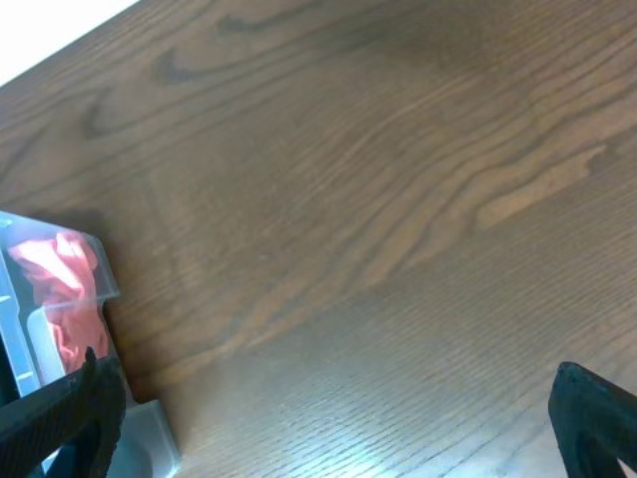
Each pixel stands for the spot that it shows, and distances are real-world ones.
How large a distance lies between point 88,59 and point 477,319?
442 millimetres

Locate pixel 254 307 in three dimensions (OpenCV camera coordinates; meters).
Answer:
(-0.056, 0.060, 0.382)

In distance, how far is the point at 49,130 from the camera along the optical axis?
437 millimetres

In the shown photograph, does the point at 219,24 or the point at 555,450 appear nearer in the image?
the point at 555,450

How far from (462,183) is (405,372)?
0.534 ft

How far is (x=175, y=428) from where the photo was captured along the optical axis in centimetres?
38.9

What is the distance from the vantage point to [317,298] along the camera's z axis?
0.371 metres

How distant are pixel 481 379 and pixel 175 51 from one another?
15.85 inches

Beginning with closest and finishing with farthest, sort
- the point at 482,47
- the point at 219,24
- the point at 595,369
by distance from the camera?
the point at 595,369 < the point at 482,47 < the point at 219,24

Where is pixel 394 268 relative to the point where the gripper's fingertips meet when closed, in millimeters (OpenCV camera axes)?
(60, -9, 264)

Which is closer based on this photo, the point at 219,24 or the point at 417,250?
the point at 417,250

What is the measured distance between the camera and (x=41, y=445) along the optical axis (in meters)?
0.071

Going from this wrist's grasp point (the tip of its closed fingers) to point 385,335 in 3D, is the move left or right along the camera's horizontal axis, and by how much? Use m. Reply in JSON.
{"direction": "right", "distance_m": 0.052}

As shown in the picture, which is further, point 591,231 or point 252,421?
point 252,421

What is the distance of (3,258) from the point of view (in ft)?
0.972

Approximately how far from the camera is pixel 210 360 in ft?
1.268

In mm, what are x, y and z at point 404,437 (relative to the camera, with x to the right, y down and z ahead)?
(70, 162, 348)

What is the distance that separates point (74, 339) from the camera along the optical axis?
35.4 centimetres

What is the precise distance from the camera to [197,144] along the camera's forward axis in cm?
40.4

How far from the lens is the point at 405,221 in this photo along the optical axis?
0.360m

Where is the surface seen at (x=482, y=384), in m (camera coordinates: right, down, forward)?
(0.132, 0.117, 0.339)

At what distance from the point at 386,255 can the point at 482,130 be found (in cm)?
13.1

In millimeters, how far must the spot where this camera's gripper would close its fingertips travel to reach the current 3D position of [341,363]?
277

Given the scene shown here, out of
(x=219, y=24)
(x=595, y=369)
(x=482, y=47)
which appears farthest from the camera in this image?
(x=219, y=24)

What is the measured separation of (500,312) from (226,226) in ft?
0.806

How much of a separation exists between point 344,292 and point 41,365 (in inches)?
8.72

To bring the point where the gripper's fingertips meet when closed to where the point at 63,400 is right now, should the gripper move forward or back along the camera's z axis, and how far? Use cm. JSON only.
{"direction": "back", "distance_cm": 1.9}
